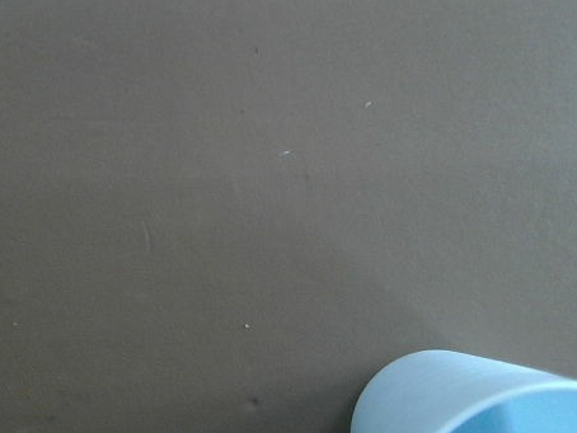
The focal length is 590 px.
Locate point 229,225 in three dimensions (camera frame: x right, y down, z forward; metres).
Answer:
(-0.021, 0.003, 0.205)

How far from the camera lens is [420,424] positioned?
141 mm

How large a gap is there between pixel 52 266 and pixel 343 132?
111mm

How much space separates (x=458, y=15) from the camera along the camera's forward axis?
0.21 meters

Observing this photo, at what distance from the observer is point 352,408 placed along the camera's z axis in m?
0.20

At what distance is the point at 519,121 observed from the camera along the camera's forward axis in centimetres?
21.4

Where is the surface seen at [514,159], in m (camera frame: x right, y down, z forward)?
(0.080, -0.020, 0.214)

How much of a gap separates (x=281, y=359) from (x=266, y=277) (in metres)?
0.03

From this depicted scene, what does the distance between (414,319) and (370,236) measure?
0.107 feet

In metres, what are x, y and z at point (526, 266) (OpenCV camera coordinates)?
(0.083, 0.017, 0.212)

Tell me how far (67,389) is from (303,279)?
89 millimetres

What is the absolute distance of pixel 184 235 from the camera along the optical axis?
204mm

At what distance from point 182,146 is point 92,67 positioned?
0.138 ft

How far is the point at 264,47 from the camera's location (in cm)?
20.9

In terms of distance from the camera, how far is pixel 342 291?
207mm

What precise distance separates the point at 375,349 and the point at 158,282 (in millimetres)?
79

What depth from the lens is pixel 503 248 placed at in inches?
8.34

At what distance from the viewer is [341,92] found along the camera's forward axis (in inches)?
8.27
